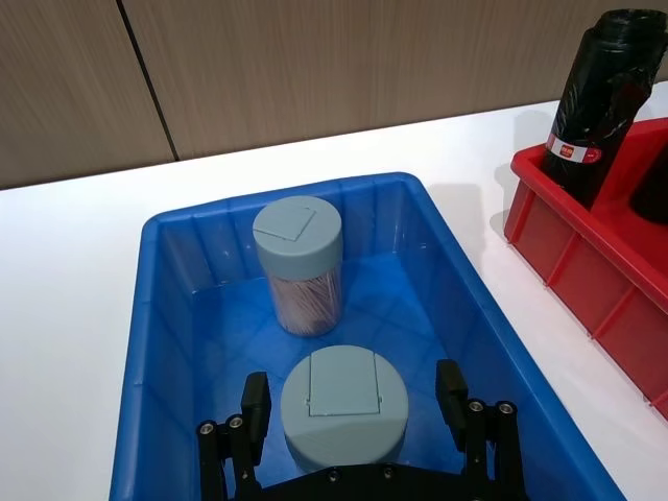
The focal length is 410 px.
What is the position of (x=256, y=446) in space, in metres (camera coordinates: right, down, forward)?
(-0.029, 0.073, 0.150)

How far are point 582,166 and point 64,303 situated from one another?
1.184ft

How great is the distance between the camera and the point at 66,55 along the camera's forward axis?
33.3 centimetres

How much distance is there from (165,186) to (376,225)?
0.716 feet

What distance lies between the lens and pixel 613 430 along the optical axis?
223mm

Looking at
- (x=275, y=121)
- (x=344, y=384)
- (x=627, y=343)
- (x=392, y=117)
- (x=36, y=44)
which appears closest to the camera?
(x=344, y=384)

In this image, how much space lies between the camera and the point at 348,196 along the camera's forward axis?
26.6 cm

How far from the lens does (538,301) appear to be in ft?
0.938

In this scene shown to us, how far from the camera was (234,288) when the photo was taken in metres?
0.288

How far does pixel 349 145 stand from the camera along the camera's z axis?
43.1cm

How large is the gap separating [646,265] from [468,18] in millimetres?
300

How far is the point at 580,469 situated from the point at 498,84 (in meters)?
0.421

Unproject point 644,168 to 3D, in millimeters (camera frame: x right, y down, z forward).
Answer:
(248, -62, 327)

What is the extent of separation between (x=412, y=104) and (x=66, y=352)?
38.9 cm

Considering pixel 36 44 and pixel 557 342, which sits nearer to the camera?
pixel 557 342

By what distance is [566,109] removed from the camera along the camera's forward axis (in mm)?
238

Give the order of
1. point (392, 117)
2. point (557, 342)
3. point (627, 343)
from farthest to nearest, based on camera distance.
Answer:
point (392, 117) > point (557, 342) > point (627, 343)

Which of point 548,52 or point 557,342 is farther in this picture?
point 548,52

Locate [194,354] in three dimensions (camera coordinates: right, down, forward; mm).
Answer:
(-87, 67, 253)

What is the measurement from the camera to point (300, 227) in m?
0.215

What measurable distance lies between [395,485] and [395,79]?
0.388 m

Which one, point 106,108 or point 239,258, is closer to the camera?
point 239,258

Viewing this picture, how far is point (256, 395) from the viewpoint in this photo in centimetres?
16.3
